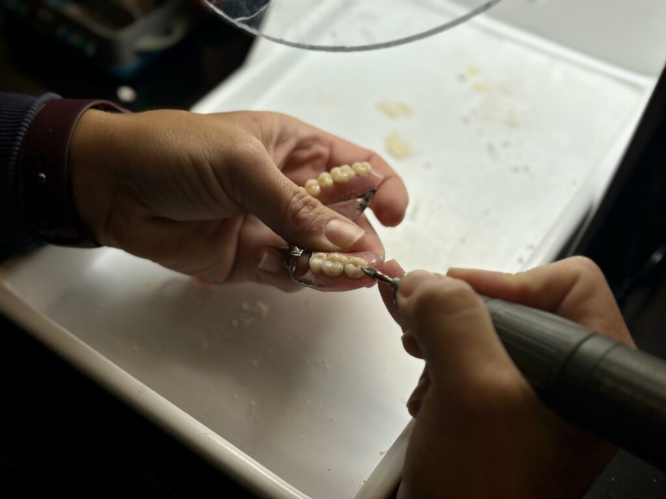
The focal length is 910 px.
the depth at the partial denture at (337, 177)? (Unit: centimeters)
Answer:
39.0 cm.
